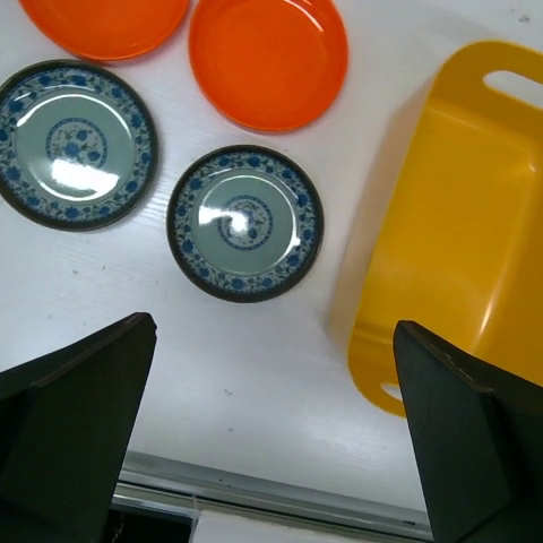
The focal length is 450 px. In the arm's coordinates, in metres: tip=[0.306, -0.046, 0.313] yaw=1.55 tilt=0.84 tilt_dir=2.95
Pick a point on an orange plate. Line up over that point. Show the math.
Orange plate: at (268, 57)
Spot straight below the gripper: (230, 274)
Gap right in the picture: about 0.036 m
Gap up in the picture: about 0.209 m
Picture right, in the arm's axes = (cos(yaw), sin(yaw)) = (cos(1.55), sin(1.55)) = (0.021, 1.000)
Picture up, in the arm's axes = (-sin(yaw), cos(yaw)) = (-1.000, 0.021)
Move = gap right * picture right + gap up * picture up = 0.036 * (0.021, 1.000) + 0.209 * (-1.000, 0.021) = (-0.208, 0.040) m
Target = tip + move = (0.306, -0.046) + (-0.208, 0.040) = (0.098, -0.006) m
Distance to move = sqrt((-0.208)^2 + 0.040^2) = 0.212 m
Lined up before moving (within 0.02 m)? 0.212 >= 0.02, so no
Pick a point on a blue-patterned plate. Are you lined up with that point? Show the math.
Blue-patterned plate: at (69, 135)
Spot straight below the gripper: (230, 274)
Gap right in the picture: about -0.148 m
Gap up in the picture: about 0.129 m
Picture right, in the arm's axes = (cos(yaw), sin(yaw)) = (cos(1.55), sin(1.55)) = (0.021, 1.000)
Picture up, in the arm's axes = (-sin(yaw), cos(yaw)) = (-1.000, 0.021)
Move = gap right * picture right + gap up * picture up = -0.148 * (0.021, 1.000) + 0.129 * (-1.000, 0.021) = (-0.132, -0.145) m
Target = tip + move = (0.306, -0.046) + (-0.132, -0.145) = (0.174, -0.191) m
Distance to move = sqrt((-0.132)^2 + (-0.145)^2) = 0.196 m
Lined up (within 0.02 m)? 0.196 >= 0.02, so no
